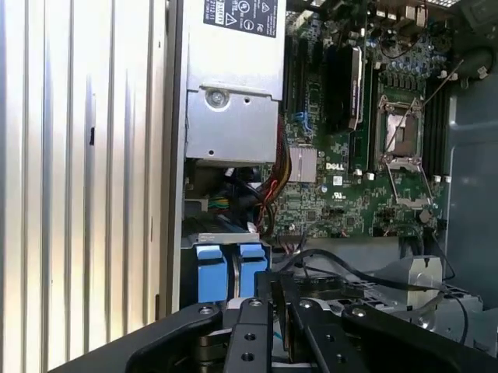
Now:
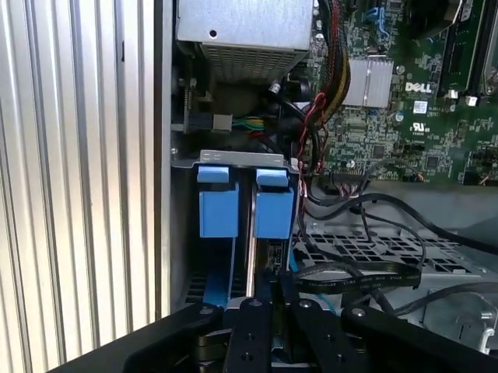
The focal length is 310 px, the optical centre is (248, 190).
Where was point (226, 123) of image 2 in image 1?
[204, 206]
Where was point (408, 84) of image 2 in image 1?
[327, 164]
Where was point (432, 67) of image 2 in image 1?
[342, 152]
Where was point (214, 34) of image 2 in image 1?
[212, 153]
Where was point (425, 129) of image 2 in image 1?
[342, 196]
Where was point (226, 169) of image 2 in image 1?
[218, 246]
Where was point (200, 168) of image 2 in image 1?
[198, 247]
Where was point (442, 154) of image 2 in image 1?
[356, 214]
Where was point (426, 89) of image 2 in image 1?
[340, 168]
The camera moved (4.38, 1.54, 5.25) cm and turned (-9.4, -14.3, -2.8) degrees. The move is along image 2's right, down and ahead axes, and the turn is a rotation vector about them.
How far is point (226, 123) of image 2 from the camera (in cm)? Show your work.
In image 1: (204, 206)
Lens distortion: small
Without the rotation = (204, 206) rotated by (9.4, 14.3, 2.8) degrees = (282, 155)
Shift in x = 282 - 226 = 56 px
Pixels from centre = 282 - 248 = 34 px
Depth = (focal length * move right - pixels from centre * move ahead) / shift = (310 * 4.38 - 34 * 5.25) / 56 = (1357.8 - 178.5) / 56 = 1179.3 / 56 = 21.1 cm
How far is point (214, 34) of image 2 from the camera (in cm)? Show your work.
In image 1: (212, 153)
Lens distortion: small
Without the rotation = (212, 153) rotated by (9.4, 14.3, 2.8) degrees = (293, 100)
Shift in x = 293 - 214 = 79 px
Pixels from centre = 293 - 248 = 45 px
Depth = (focal length * move right - pixels from centre * move ahead) / shift = (310 * 4.38 - 45 * 5.25) / 79 = (1357.8 - 236.25) / 79 = 1121.55 / 79 = 14.2 cm
